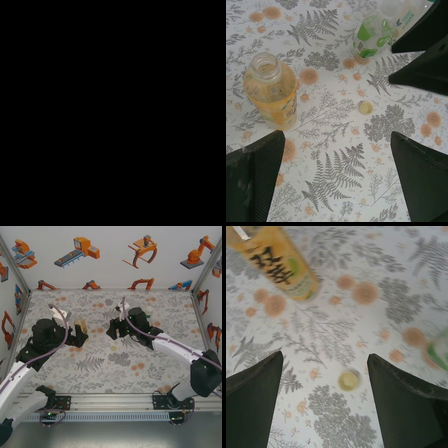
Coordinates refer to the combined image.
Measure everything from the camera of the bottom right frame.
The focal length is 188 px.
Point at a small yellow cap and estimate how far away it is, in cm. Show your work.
Position in the image: (348, 380)
Edges: (338, 381), (358, 381)
Apparent size = 358 − 338 = 20 px
Real size ≈ 3.2 cm
Depth = focal length × real size / apparent size = 188 × 3.2 / 20 = 30.1 cm
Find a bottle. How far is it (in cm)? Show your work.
Position in the image: (269, 257)
Edges: (257, 268), (286, 233)
Apparent size = √((286 − 257)² + (268 − 233)²) = 45 px
Real size ≈ 5.4 cm
Depth = focal length × real size / apparent size = 188 × 5.4 / 45 = 22.6 cm
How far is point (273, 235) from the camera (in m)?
0.200
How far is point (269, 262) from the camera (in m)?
0.221
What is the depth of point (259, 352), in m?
0.355
